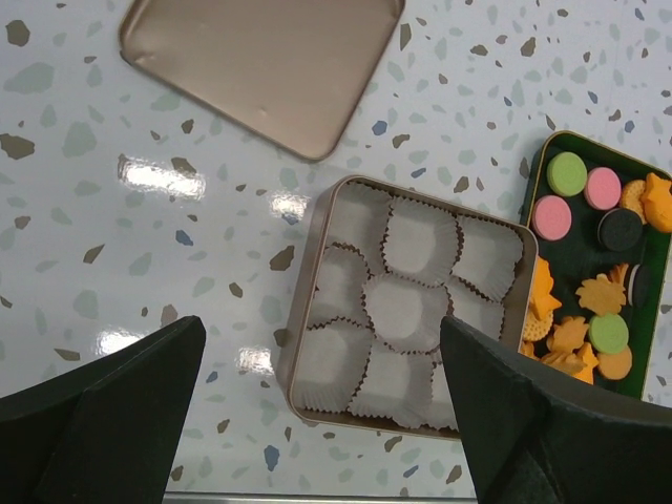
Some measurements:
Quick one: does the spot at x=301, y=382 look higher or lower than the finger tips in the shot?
lower
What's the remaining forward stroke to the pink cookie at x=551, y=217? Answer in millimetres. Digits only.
214
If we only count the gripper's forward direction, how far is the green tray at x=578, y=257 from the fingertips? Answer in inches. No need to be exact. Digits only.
8
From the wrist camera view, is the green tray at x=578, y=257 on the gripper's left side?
no
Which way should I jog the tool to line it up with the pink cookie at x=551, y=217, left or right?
right
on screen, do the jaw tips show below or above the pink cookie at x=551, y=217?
below
